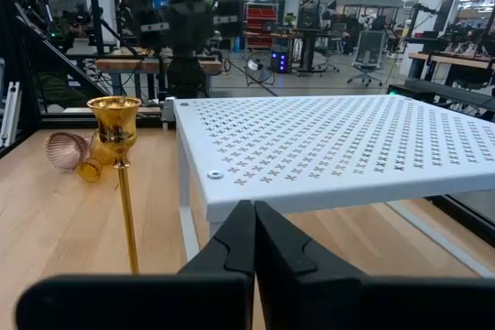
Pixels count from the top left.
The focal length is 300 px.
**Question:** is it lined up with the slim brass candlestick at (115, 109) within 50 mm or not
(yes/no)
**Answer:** No.

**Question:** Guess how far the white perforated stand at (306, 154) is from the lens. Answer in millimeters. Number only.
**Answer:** 213

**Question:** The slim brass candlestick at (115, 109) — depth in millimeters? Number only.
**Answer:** 174

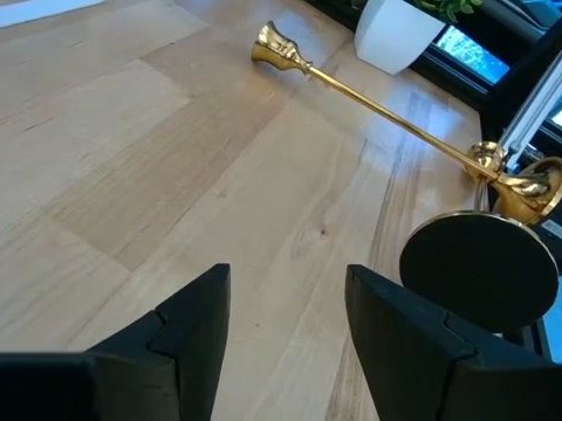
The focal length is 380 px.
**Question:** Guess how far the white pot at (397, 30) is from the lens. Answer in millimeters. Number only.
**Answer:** 381

